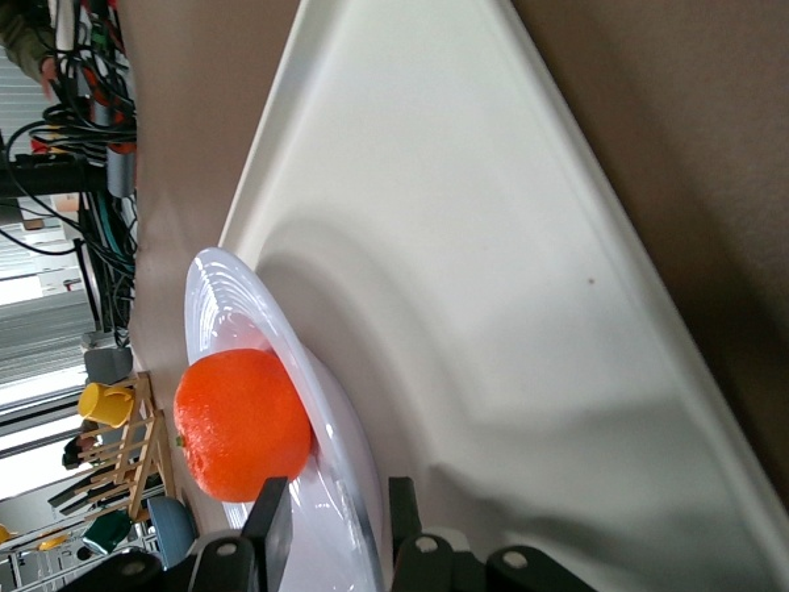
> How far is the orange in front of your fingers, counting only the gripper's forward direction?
0.062 m
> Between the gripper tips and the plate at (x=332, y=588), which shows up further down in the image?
the plate at (x=332, y=588)
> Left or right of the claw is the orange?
left
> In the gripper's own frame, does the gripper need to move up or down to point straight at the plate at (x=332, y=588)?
down
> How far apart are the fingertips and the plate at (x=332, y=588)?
0.106 m
